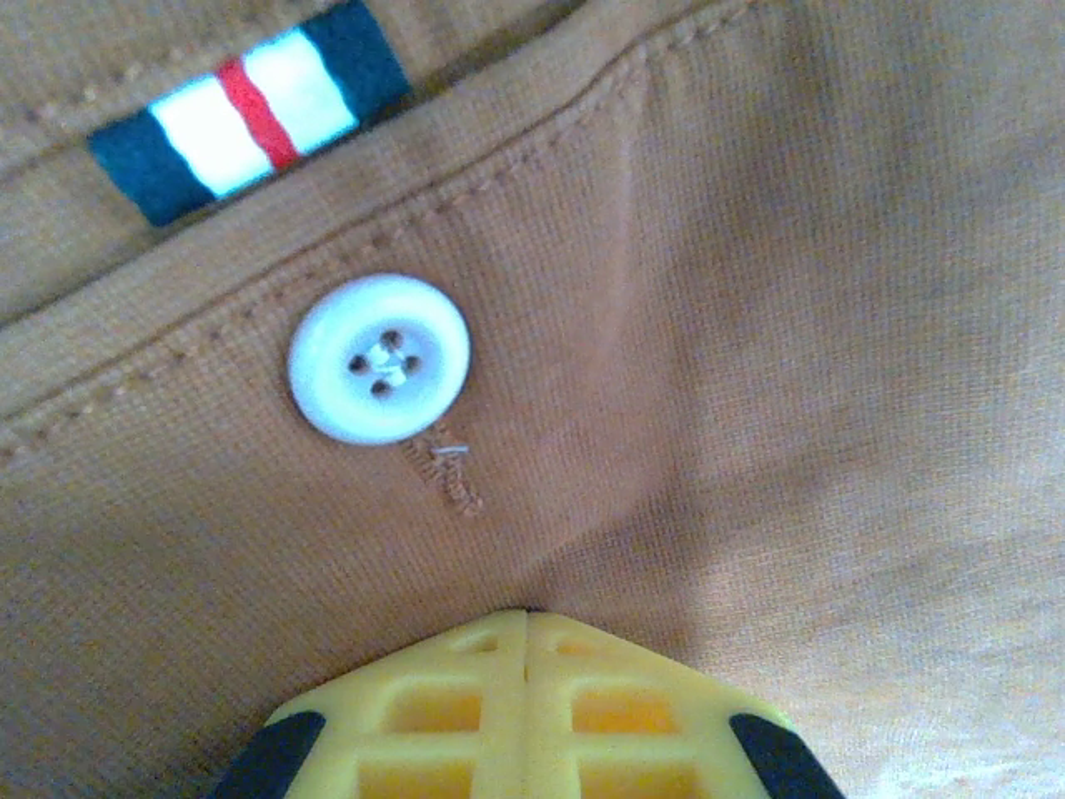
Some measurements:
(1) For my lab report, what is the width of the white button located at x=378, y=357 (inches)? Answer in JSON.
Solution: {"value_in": 0.6}
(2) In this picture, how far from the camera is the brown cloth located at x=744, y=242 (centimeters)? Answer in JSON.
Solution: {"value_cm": 7.0}
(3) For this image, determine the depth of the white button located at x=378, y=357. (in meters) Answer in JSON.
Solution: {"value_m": 0.059}
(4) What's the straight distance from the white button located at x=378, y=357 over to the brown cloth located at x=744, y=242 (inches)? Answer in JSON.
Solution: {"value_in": 1.6}
